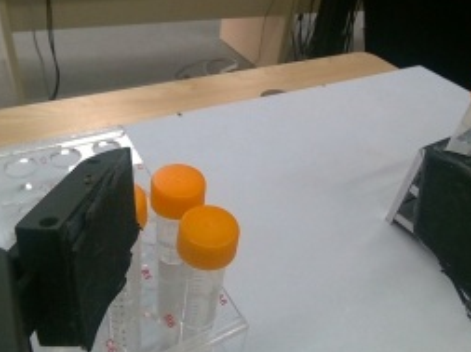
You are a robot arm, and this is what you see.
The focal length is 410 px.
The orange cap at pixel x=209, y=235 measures 0.8 inches across.
